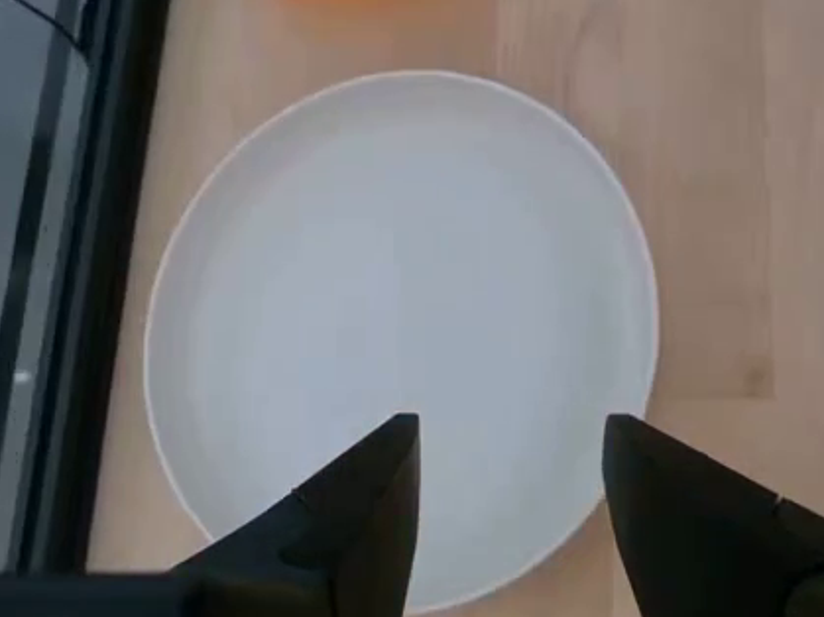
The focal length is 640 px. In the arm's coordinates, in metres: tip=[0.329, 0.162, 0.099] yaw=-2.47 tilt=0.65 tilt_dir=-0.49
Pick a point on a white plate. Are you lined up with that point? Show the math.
White plate: pixel (400, 335)
Spot straight below the gripper: (585, 471)
Gap right in the picture ≈ -0.065 m
Gap up in the picture ≈ 0.050 m
Picture right, in the arm's axes = (cos(yaw), sin(yaw)) = (cos(-2.47), sin(-2.47)) = (-0.783, -0.622)
Picture up, in the arm's axes = (-sin(yaw), cos(yaw)) = (0.622, -0.783)
Move = gap right · picture right + gap up · picture up = -0.065 · (-0.783, -0.622) + 0.050 · (0.622, -0.783) = (0.082, 0.001) m
Target = tip + move = (0.329, 0.162) + (0.082, 0.001) = (0.411, 0.163) m
Distance to move = √(0.082² + 0.001²) = 0.082 m
Lined up (within 0.02 m)? 0.082 ≥ 0.02, so no
